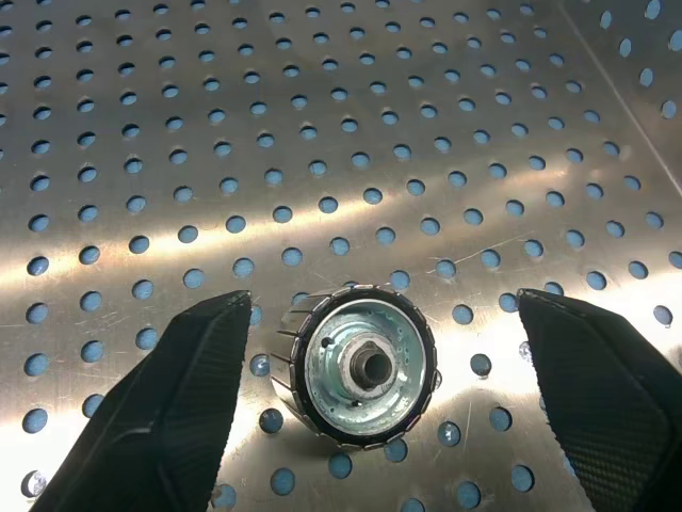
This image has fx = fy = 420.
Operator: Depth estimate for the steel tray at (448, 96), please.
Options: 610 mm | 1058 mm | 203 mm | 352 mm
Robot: 203 mm
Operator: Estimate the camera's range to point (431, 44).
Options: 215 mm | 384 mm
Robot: 215 mm
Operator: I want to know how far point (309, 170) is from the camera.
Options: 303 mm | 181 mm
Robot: 181 mm
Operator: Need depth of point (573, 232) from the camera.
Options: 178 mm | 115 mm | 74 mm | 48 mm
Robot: 178 mm
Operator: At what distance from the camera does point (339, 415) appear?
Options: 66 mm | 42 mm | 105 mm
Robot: 105 mm
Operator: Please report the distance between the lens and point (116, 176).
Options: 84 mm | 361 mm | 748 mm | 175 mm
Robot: 175 mm
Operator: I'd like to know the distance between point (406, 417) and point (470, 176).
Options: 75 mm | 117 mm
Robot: 117 mm
